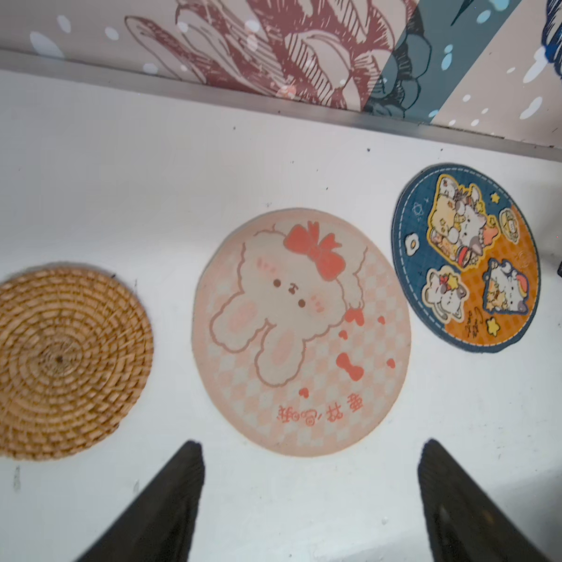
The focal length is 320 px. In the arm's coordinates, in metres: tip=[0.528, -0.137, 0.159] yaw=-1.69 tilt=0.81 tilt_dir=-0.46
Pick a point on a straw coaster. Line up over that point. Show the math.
Straw coaster: pixel (47, 359)
Going straight down, the gripper lands at: (244, 406)
Error right in the picture ≈ -0.121 m
Error up in the picture ≈ 0.029 m
Picture right, in the arm's axes = (cos(yaw), sin(yaw)) = (cos(-1.69), sin(-1.69)) = (-0.119, -0.993)
Picture up, in the arm's axes = (-sin(yaw), cos(yaw)) = (0.993, -0.119)
Move = error right × picture right + error up × picture up = -0.121 × (-0.119, -0.993) + 0.029 × (0.993, -0.119) = (0.043, 0.117) m
Goal = tip + move = (0.528, -0.137) + (0.043, 0.117) = (0.571, -0.020) m
Distance to move = √(0.043² + 0.117²) = 0.125 m
Already lined up (within 0.02 m)? 0.125 ≥ 0.02, so no
